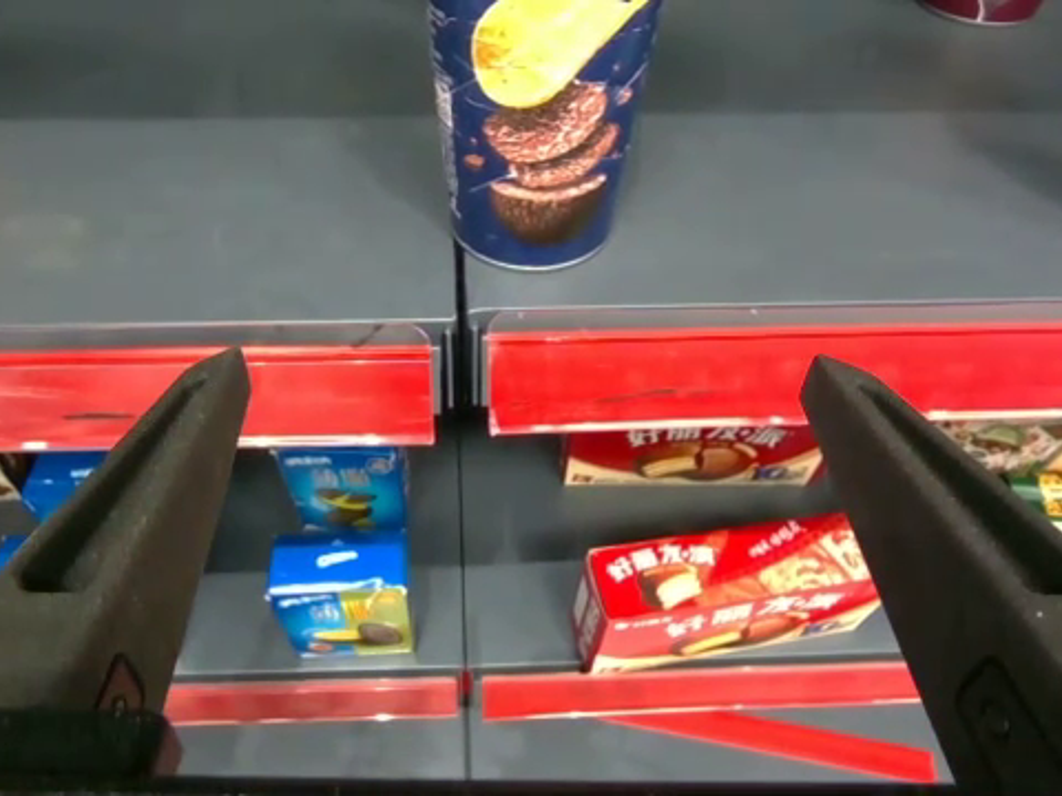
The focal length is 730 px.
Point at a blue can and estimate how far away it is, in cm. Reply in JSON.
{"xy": [538, 58], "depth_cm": 21.6}
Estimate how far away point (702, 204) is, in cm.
30.4
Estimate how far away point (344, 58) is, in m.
0.37
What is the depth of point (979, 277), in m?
0.28
